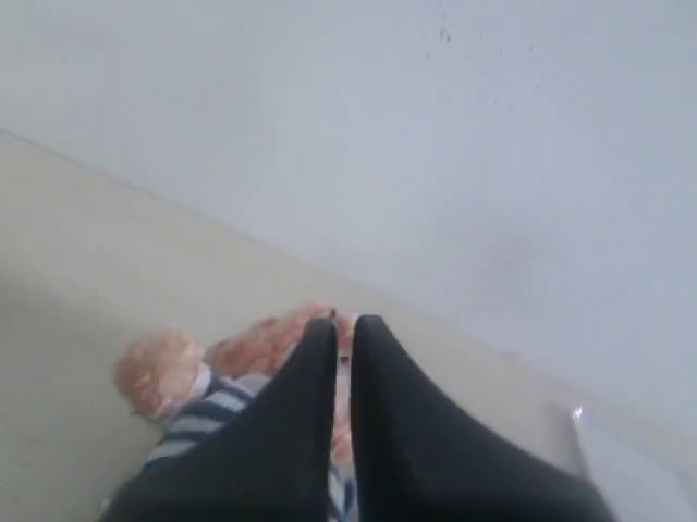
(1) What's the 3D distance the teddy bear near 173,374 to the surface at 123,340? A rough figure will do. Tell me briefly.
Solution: roughly 7 in
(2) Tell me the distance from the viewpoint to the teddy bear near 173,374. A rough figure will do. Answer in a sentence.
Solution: That's 11 in.
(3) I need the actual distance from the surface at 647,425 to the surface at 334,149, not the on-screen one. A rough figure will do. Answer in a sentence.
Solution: I get 23 in.
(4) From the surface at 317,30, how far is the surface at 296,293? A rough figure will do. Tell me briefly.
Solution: Roughly 12 in.
